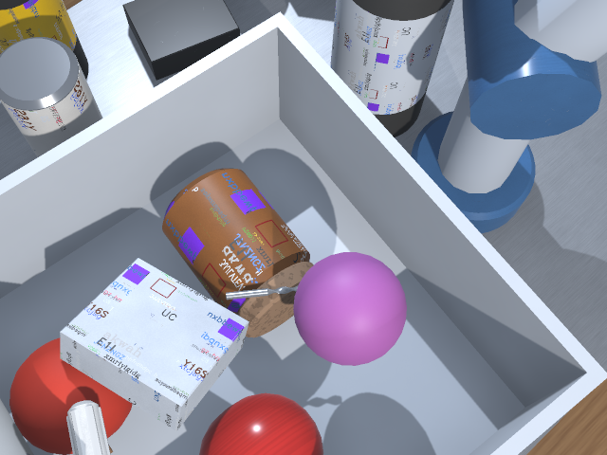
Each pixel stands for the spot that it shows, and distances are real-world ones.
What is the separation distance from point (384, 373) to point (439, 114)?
21.6 centimetres

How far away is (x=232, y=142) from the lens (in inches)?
22.98

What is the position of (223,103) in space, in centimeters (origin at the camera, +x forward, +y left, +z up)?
(52.8, 5.6, 8.6)

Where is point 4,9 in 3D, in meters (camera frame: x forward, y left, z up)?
(0.502, 0.198, 0.144)

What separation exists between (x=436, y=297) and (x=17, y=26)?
0.346 metres

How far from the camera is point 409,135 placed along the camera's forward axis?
603 mm

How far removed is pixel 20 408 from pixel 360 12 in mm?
315

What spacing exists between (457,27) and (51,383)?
43.0 cm

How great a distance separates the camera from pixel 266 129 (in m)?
0.599

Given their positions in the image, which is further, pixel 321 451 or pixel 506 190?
pixel 506 190

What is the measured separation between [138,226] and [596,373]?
1.085 feet

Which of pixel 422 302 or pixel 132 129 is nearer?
pixel 132 129

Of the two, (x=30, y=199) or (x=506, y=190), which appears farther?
(x=506, y=190)

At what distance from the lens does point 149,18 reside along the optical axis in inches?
24.01

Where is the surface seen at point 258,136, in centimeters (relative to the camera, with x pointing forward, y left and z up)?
(59.7, 3.5, 7.2)

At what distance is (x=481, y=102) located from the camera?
0.412 m

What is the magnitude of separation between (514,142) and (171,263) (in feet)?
0.837

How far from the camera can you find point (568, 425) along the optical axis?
1112 millimetres

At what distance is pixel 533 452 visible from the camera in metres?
1.096

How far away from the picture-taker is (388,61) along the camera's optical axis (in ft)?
1.643

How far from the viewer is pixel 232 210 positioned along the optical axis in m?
0.496
